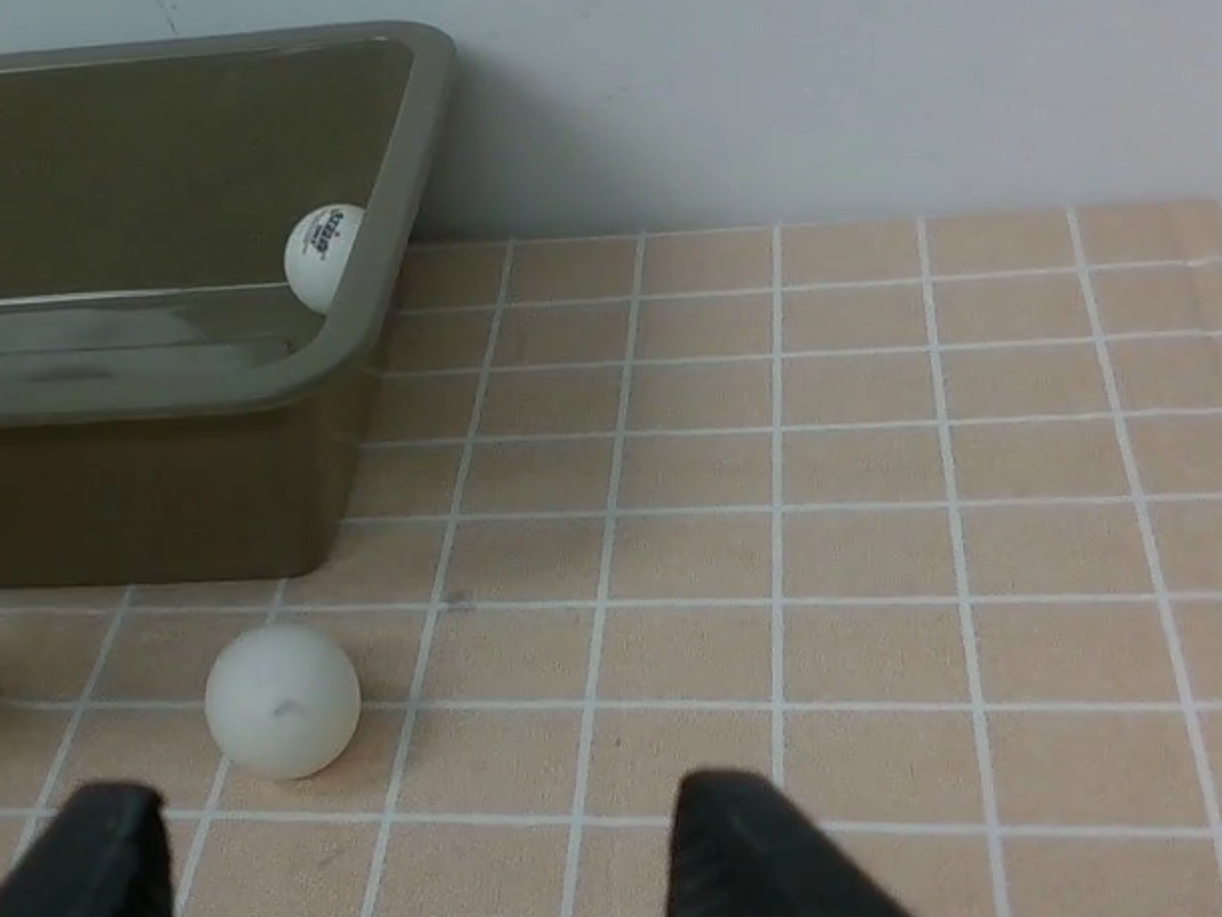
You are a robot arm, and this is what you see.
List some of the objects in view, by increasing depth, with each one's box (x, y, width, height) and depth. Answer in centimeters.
white ball: [205, 624, 156, 157]; 45.4 cm
white ball: [285, 203, 78, 112]; 62.7 cm

